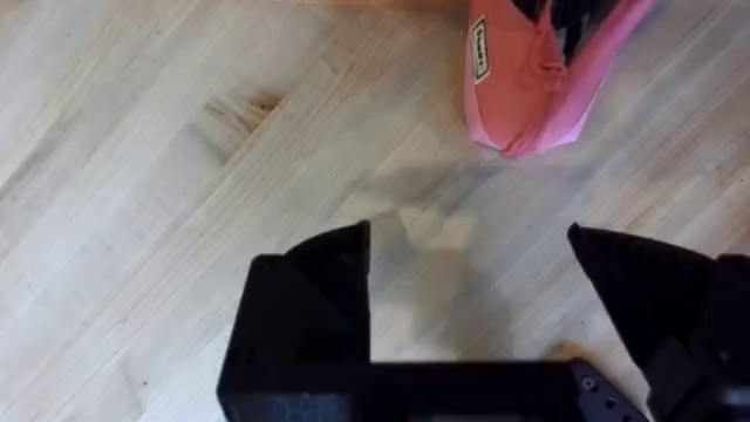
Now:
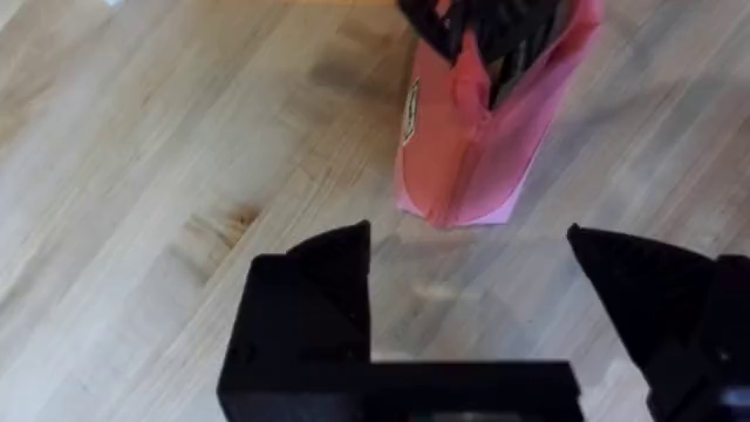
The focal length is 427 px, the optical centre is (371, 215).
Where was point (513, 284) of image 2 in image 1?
[518, 191]
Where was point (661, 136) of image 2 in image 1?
[689, 60]
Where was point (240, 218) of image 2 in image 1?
[261, 105]
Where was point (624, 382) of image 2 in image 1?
hidden
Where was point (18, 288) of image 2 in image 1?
[42, 152]
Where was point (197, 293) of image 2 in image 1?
[216, 172]
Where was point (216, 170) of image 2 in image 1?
[238, 52]
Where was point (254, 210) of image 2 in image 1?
[275, 98]
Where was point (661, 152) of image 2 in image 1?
[685, 77]
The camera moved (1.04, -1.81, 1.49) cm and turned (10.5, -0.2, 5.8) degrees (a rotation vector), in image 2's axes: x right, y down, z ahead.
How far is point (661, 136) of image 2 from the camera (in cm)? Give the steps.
Same point in image 1: (689, 60)
Lens distortion: small
Without the rotation = (689, 60) rotated by (-10.5, 0.2, -5.8) degrees = (662, 114)
Parallax in y = 114 - 136 = -22 px
Pixels from centre = 114 - 215 = -101 px
Depth = (focal length * move down - pixels from centre * move ahead) / parallax = (427 * (-1.81) - (-101) * 1.49) / (-22) = (-772.87 - (-150.49)) / (-22) = -622.38 / (-22) = 28.3 cm
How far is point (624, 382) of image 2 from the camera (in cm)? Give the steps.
Same point in image 1: hidden, so can't triangulate
Depth ~ 27.1 cm
